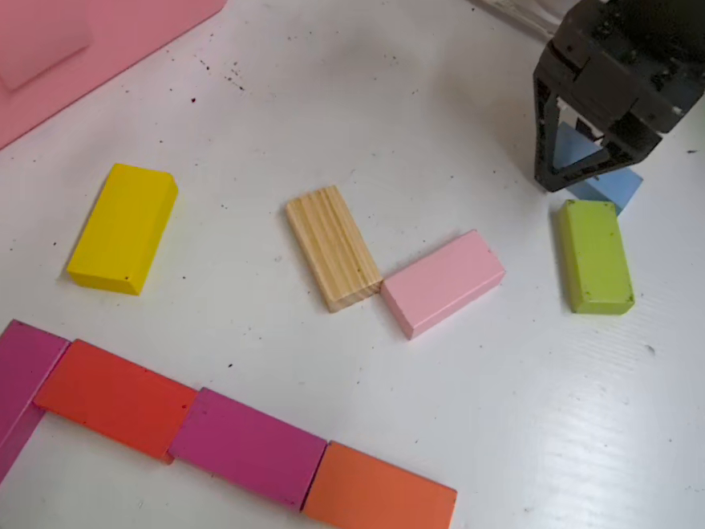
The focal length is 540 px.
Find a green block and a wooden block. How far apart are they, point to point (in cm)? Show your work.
Green block: pixel (599, 289), depth ≈ 28.1 cm
Wooden block: pixel (321, 219), depth ≈ 27.7 cm
Difference in the image plane ≈ 14.9 cm
Depth difference = 28.1 - 27.7 = 0.4 cm
Total distance = sqrt(difference in the image plane^2 + depth difference^2) = sqrt(14.9^2 + 0.4^2) = 14.9 cm
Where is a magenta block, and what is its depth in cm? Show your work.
Pixel: (246, 446)
Edges: (185, 420), (313, 476)
Apparent span = sqrt((313 - 185)^2 + (476 - 420)^2) = 140 px
True span ≈ 5.9 cm
Distance from the camera = focal length * true span / apparent span = 540 * 5.9 / 140 = 22.8 cm
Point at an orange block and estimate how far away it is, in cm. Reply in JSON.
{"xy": [374, 500], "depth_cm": 22.4}
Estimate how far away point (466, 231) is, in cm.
30.1
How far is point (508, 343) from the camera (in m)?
0.276
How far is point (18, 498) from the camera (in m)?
0.220
